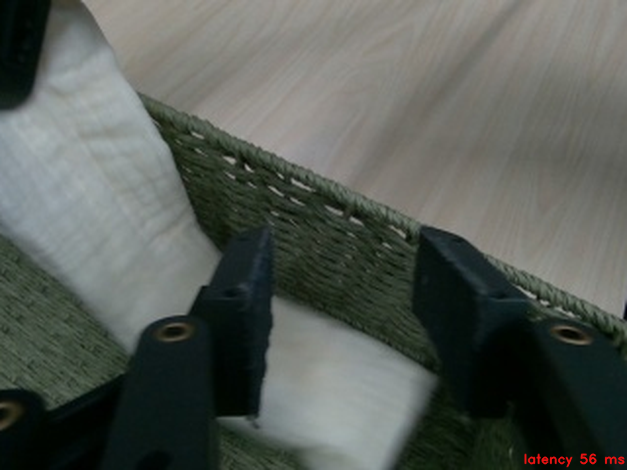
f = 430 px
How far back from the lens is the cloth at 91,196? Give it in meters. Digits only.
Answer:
0.163
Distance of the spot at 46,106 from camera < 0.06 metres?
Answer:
No.
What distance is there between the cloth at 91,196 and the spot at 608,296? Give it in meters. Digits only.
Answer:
0.319
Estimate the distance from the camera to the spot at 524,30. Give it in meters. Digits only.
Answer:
0.419
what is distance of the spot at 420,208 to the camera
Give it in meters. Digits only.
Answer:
0.312
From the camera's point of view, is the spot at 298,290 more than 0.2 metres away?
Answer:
Yes.
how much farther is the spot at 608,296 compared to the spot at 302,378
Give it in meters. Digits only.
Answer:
0.054
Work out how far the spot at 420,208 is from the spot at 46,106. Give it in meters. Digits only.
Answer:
0.241
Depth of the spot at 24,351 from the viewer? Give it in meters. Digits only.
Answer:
0.246
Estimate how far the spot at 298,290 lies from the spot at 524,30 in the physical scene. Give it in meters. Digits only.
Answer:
0.358
